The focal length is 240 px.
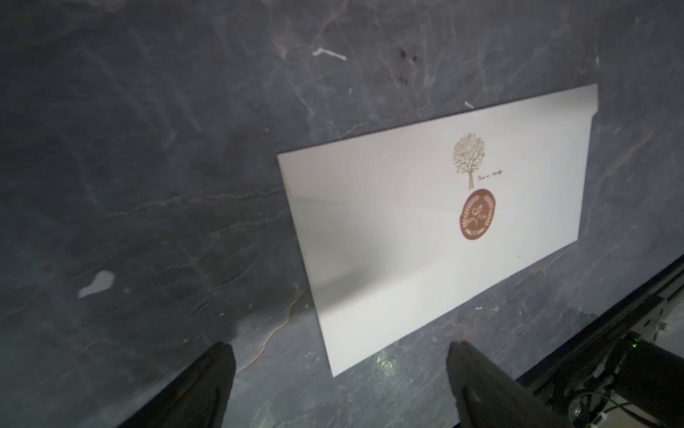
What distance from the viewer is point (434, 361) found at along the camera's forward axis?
6.51 inches

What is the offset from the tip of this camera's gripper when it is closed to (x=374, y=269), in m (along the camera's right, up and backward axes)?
(0.019, 0.023, -0.032)

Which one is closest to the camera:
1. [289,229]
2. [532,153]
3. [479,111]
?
[289,229]

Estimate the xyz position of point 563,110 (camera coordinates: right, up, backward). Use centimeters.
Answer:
(14.7, 6.5, -15.8)

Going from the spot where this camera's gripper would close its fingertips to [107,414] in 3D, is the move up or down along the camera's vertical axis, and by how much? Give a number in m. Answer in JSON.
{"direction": "down", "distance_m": 0.023}

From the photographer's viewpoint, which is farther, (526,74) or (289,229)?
(526,74)

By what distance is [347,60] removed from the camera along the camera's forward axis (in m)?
0.099

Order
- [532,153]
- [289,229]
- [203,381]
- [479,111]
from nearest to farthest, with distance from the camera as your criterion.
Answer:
[203,381] < [289,229] < [479,111] < [532,153]

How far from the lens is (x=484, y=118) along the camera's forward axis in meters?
0.133

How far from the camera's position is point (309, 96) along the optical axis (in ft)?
0.315

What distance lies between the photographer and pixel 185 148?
0.084m

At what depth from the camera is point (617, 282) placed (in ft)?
0.840

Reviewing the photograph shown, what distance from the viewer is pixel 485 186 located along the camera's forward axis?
14.6cm

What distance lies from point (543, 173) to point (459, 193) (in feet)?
0.254

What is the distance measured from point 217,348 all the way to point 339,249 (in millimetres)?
61

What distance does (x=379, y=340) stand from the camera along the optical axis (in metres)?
0.141

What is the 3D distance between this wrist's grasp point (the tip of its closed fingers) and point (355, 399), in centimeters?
7.3

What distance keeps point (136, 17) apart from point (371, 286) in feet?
0.438

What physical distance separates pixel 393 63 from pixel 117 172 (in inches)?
4.45

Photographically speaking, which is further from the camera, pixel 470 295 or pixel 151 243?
pixel 470 295

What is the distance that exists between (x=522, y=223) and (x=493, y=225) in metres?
0.031

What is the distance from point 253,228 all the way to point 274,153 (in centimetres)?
3.0

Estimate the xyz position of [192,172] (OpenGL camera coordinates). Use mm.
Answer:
(-53, 14, -87)

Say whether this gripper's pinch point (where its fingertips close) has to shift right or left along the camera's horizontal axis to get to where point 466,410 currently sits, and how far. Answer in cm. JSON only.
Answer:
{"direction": "right", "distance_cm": 4.5}

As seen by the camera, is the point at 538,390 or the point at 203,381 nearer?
the point at 203,381

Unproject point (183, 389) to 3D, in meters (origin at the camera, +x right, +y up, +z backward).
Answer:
(-0.046, -0.048, -0.070)

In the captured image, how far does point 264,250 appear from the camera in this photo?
10.3 centimetres
